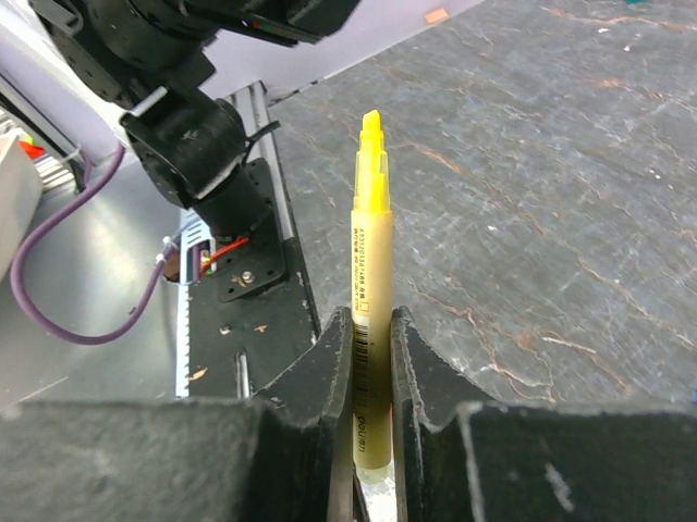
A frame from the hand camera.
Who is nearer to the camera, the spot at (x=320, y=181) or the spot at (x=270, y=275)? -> the spot at (x=270, y=275)
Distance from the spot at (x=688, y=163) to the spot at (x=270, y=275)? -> around 35.4 centimetres
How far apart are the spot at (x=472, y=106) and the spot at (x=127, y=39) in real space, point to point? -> around 34.2 centimetres
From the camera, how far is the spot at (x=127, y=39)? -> around 25.2 centimetres
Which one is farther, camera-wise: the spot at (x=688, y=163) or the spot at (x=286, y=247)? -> the spot at (x=286, y=247)
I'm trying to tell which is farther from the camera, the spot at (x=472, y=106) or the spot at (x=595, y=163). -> the spot at (x=472, y=106)
